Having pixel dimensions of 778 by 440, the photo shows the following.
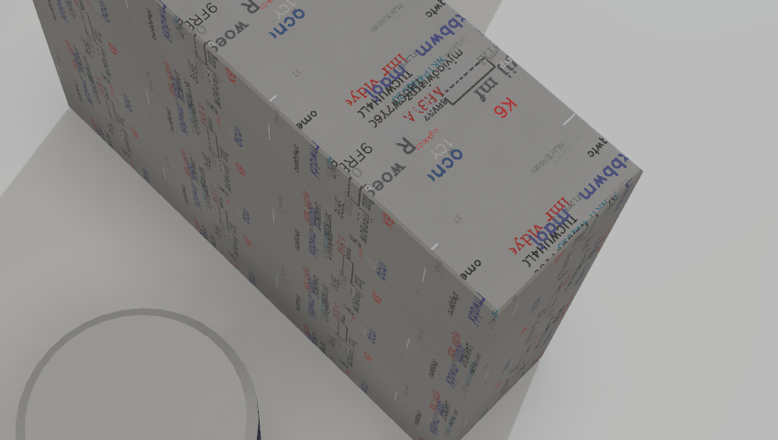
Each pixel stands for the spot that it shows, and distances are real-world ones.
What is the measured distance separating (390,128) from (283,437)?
0.592 ft

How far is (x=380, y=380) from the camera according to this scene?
1.589 ft

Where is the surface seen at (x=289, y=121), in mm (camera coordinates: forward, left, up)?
(367, 27, 27)

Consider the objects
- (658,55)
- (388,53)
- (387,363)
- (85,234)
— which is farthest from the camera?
(658,55)

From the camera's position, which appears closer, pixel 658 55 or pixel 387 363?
pixel 387 363

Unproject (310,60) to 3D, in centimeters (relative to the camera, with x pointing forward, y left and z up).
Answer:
(37.4, 2.2, 4.4)

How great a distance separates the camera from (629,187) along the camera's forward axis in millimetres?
370

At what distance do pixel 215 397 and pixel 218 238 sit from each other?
71 mm

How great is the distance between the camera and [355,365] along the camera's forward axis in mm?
496

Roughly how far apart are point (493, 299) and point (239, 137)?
0.10 m

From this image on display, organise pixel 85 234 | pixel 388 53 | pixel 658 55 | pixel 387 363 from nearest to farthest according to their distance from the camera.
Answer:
pixel 388 53
pixel 387 363
pixel 85 234
pixel 658 55

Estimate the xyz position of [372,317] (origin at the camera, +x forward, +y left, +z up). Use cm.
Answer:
(43.6, 0.5, -3.2)

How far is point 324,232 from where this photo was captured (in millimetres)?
411

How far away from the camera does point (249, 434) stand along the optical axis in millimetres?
472

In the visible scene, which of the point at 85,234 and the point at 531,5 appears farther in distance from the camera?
the point at 531,5

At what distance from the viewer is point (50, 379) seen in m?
0.47

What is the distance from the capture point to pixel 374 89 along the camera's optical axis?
1.220 ft

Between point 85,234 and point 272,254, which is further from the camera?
point 85,234

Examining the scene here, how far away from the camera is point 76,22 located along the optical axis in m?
0.46

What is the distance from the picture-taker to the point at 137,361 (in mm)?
479

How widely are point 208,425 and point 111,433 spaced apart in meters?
0.03

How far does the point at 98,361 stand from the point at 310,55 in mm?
163

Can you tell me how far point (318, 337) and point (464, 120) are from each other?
163mm
